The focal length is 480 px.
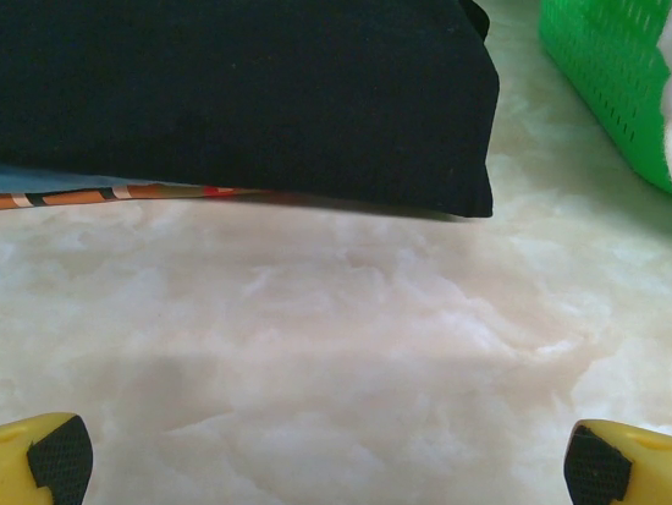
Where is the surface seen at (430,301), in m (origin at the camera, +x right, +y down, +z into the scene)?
(0.038, 0.020, 0.194)

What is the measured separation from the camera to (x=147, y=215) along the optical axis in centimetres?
22.7

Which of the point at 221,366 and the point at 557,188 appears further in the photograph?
the point at 557,188

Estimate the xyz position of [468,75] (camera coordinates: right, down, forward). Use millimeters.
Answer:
(56, -75, 207)

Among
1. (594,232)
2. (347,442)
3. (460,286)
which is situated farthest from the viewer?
(594,232)

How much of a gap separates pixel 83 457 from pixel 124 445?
0.226 ft

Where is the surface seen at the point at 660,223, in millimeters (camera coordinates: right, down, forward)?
(151, -14, 226)

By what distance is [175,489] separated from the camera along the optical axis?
14.4 centimetres

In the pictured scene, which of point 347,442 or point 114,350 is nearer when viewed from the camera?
point 347,442

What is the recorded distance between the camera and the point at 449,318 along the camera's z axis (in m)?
0.189

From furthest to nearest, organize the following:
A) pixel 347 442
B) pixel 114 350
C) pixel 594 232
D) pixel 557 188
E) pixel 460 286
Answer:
pixel 557 188 → pixel 594 232 → pixel 460 286 → pixel 114 350 → pixel 347 442

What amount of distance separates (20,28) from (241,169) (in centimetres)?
11.2

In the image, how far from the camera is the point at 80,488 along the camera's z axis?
0.295 ft

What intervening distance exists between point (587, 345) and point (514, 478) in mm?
62

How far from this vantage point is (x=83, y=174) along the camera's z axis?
0.610 feet

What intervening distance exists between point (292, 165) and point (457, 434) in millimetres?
115

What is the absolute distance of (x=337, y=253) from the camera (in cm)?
21.1

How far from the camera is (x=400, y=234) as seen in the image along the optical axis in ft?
0.720

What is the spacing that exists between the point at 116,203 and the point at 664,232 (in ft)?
0.847

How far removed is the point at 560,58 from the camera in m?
0.313

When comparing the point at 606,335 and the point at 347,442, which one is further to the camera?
the point at 606,335

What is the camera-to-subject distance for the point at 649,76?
22.0 cm

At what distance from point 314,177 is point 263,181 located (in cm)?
2.0
